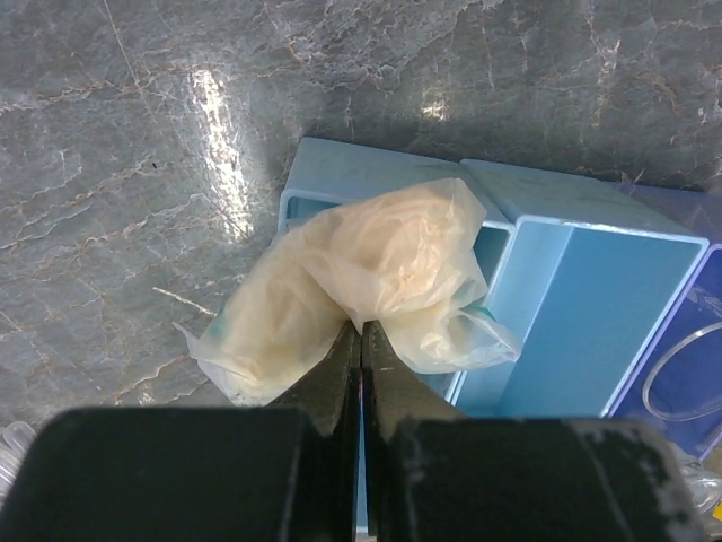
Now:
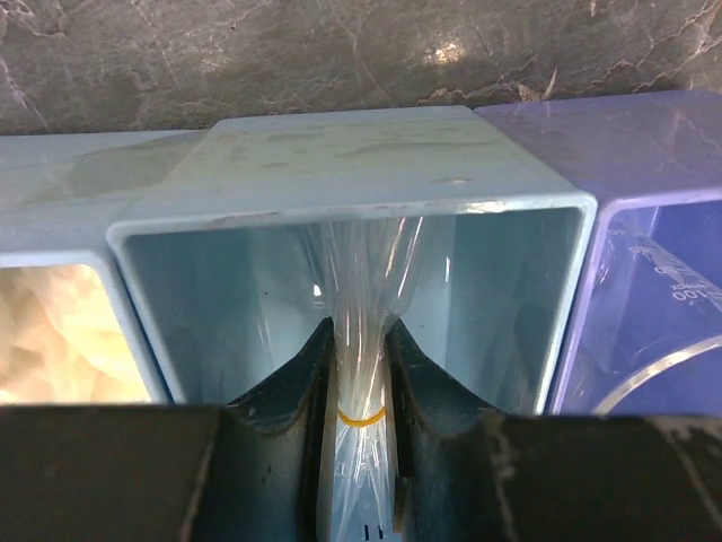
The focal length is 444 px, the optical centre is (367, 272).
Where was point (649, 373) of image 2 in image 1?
[698, 333]
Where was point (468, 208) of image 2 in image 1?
[659, 236]
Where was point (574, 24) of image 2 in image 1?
[660, 146]
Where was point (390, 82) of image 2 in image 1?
[556, 157]
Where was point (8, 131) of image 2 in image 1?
[328, 138]
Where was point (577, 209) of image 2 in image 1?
[700, 244]
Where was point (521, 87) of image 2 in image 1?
[623, 174]
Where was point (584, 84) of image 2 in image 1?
[656, 179]
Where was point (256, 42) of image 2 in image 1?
[495, 119]
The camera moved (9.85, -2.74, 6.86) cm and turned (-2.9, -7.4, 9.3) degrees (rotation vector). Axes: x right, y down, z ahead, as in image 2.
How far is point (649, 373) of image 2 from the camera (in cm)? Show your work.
Same point in image 1: (698, 333)
Lens distortion: small
With the camera's turn undone = (698, 333) rotated by (2.9, 7.4, -9.3) degrees = (801, 251)
Shift in x = 801 - 649 = 152 px
Pixels from centre = 801 - 367 = 434 px
Depth = (focal length * move right - pixels from centre * move ahead) / shift = (444 * 9.85 - 434 * 6.86) / 152 = (4373.4 - 2977.24) / 152 = 1396.16 / 152 = 9.2 cm
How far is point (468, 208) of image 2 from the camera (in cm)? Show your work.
Same point in image 1: (659, 236)
Lens distortion: small
With the camera's turn undone = (659, 236) rotated by (2.9, 7.4, -9.3) degrees = (739, 151)
Shift in x = 739 - 468 = 271 px
Pixels from centre = 739 - 367 = 372 px
Depth = (focal length * move right - pixels from centre * move ahead) / shift = (444 * 9.85 - 372 * 6.86) / 271 = (4373.4 - 2551.92) / 271 = 1821.48 / 271 = 6.7 cm
